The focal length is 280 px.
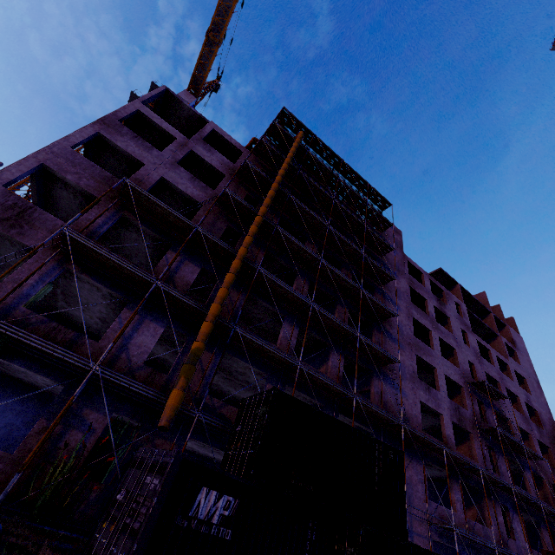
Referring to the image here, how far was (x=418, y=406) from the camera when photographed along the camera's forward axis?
2100 cm

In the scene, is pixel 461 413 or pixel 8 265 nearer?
pixel 8 265

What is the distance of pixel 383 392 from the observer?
19516mm

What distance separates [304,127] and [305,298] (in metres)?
20.6

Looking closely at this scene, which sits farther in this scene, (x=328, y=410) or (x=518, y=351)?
(x=518, y=351)

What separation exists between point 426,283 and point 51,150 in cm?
3436

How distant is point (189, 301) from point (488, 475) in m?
24.3

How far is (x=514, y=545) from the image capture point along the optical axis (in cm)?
1998

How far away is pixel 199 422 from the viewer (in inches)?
466

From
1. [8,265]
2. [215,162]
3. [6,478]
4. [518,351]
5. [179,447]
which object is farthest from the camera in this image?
[518,351]

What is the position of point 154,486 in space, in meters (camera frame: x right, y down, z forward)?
(-2.75, 4.69, 6.21)

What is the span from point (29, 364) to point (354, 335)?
53.5 feet

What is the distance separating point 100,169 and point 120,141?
9.09 ft

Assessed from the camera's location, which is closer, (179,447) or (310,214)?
(179,447)

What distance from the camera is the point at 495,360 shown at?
3309 centimetres

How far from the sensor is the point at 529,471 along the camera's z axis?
84.9 ft

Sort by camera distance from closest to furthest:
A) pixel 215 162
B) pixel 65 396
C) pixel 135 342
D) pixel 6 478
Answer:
pixel 6 478 < pixel 65 396 < pixel 135 342 < pixel 215 162

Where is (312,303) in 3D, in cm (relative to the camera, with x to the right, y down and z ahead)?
(214, 156, 1692)

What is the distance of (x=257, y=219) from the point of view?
16.5 m

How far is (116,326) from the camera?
1191 centimetres

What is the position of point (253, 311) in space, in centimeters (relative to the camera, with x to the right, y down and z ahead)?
(-164, 235, 1906)

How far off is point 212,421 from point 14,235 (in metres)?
11.0

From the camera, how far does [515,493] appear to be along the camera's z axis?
70.4 feet
